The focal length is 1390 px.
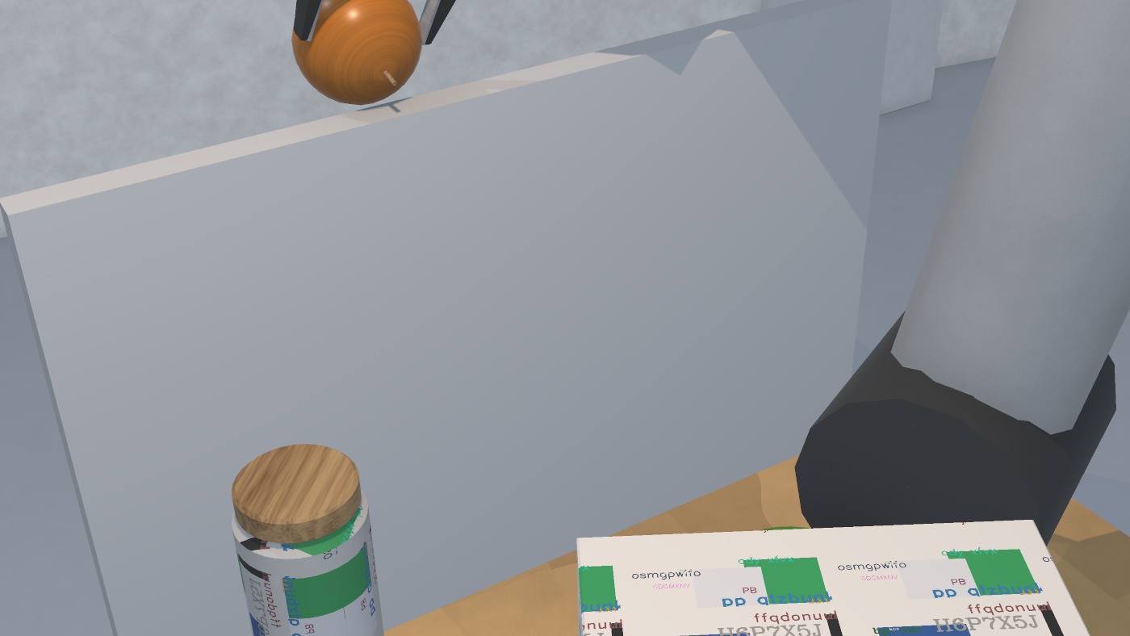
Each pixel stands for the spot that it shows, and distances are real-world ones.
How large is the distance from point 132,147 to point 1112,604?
2.642m

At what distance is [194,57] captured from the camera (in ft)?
9.802

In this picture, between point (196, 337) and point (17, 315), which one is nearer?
point (196, 337)

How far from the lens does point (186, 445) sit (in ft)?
2.432

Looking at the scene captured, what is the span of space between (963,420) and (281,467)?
0.306 metres

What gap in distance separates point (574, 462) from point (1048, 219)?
0.443 metres

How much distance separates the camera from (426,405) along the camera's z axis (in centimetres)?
81.7

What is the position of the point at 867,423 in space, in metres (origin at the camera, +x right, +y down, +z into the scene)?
(0.127, 0.044, 0.586)

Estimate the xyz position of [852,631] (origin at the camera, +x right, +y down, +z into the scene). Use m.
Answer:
(0.091, 0.099, 0.438)

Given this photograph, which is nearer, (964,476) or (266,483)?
(964,476)

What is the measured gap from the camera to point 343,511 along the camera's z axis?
628 millimetres

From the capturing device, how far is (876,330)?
2642 mm

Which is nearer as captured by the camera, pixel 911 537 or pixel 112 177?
pixel 911 537

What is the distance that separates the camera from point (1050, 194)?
514 millimetres

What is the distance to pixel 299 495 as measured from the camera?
630 millimetres

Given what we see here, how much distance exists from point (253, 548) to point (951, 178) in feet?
9.113

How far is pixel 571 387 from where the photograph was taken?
87.2 cm
